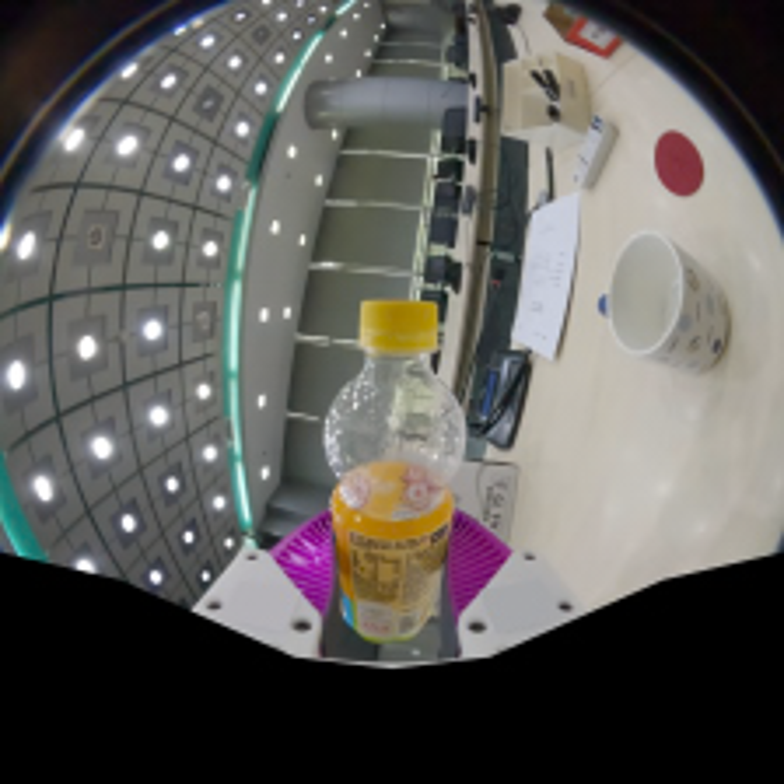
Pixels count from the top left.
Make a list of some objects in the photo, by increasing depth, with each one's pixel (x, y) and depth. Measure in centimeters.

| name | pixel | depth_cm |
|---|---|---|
| white paper sheet | [551, 239] | 45.2 |
| black electronic device | [512, 369] | 58.6 |
| black electronic device | [467, 201] | 159.6 |
| black office chair | [442, 229] | 432.3 |
| black office chair | [446, 201] | 440.8 |
| black office chair | [449, 169] | 452.3 |
| black office chair | [442, 271] | 467.9 |

